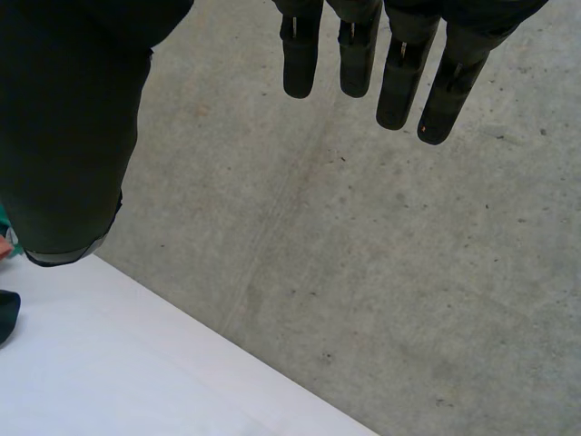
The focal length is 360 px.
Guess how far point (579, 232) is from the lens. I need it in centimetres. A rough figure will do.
57 centimetres
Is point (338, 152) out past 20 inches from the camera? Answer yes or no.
yes
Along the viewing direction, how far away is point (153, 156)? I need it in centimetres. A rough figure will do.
81 centimetres
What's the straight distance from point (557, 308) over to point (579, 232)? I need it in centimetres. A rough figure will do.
13 centimetres
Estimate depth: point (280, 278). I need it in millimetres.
707 millimetres
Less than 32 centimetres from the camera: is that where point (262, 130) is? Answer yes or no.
no
